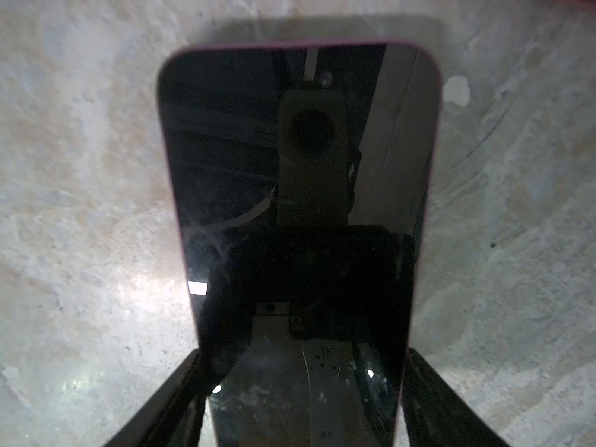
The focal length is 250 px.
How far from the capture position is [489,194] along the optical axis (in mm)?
76

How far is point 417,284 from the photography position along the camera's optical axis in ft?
0.281

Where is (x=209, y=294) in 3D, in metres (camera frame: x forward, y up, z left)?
(0.079, -0.021, 0.027)

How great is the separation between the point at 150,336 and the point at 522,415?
0.495ft

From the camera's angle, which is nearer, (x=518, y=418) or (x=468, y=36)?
(x=468, y=36)

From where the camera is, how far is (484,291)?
0.280 ft

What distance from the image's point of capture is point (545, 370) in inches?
3.69

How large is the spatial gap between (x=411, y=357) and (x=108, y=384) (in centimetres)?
11.9

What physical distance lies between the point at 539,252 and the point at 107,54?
143mm

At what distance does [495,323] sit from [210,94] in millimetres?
116

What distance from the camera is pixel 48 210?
0.279ft

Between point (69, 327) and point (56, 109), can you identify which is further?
point (69, 327)

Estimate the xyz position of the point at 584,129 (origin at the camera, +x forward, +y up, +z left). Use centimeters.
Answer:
(6.9, 2.5, -8.2)

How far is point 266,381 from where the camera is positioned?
0.087m

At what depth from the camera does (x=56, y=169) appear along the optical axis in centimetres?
8.1

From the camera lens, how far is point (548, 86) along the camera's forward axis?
0.067m

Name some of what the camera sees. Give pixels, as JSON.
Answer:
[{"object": "phone", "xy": [298, 174]}]
